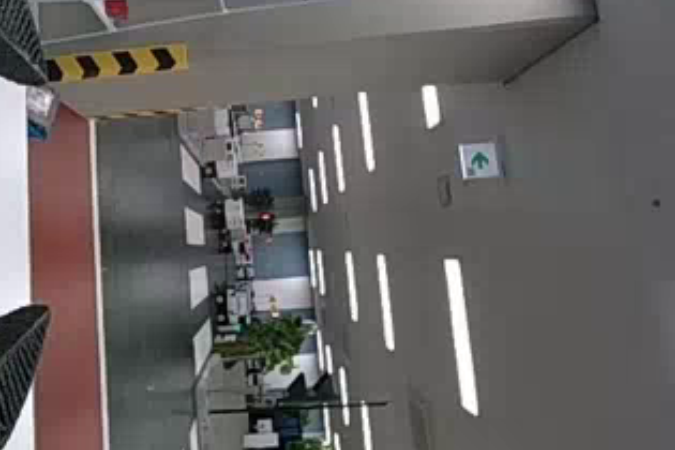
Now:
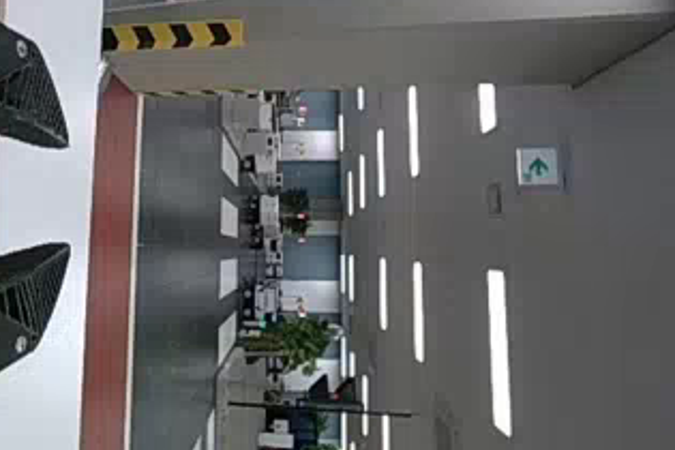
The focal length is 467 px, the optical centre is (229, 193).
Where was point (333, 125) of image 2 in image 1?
[290, 123]
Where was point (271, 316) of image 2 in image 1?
[245, 318]
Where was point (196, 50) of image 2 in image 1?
[141, 75]
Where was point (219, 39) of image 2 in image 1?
[164, 64]
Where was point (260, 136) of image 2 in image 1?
[218, 142]
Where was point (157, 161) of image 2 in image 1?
[115, 182]
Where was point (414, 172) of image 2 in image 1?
[370, 168]
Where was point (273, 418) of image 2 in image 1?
[256, 419]
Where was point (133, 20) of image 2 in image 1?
[76, 50]
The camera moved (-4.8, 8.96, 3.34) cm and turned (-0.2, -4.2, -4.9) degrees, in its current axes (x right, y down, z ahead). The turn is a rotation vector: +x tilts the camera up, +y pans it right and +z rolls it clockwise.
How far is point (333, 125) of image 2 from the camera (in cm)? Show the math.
In image 1: (290, 123)
Lens distortion: small
Corrected for the turn = (290, 123) rotated by (0.2, 4.2, 4.9) degrees = (331, 127)
Shift in x = 331 - 333 = -2 px, too small to triangulate
Depth by eye ≈ 1399.6 cm
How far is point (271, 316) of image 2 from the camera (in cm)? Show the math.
In image 1: (245, 318)
Lens distortion: small
Corrected for the turn = (245, 318) rotated by (0.2, 4.2, 4.9) degrees = (269, 319)
Shift in y = 319 - 316 = 3 px, too small to triangulate
Depth by eye ≈ 959.0 cm
